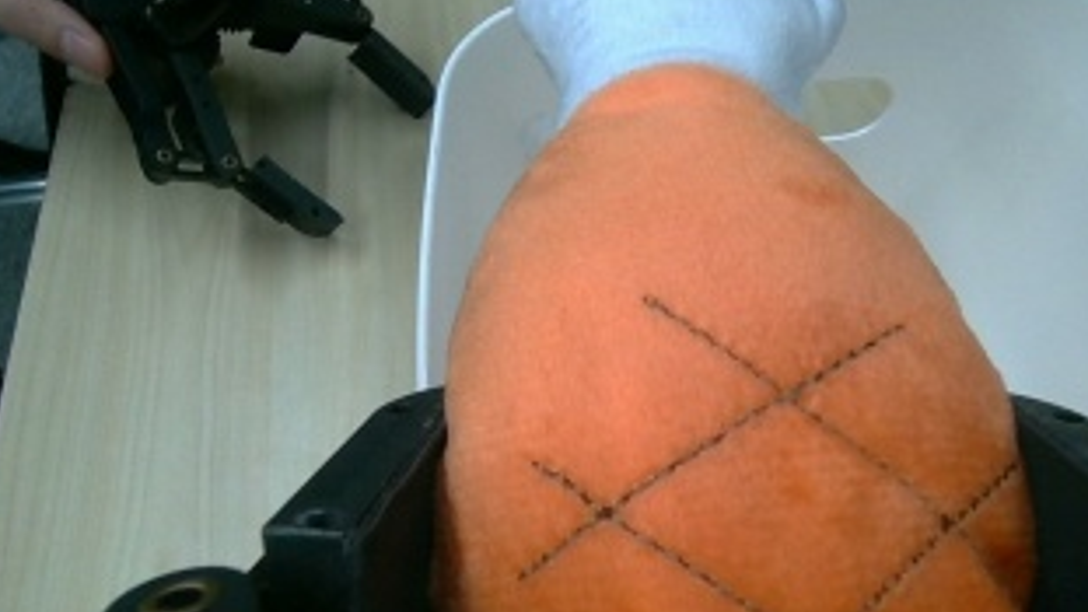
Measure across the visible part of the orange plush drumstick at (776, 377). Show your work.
True size ≈ 6.1 cm
Endpoints: (449, 377), (998, 377)
Size in pixels = 998 - 449 = 549 px
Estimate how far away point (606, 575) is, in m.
0.07
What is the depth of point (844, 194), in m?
0.09
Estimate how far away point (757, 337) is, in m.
0.07
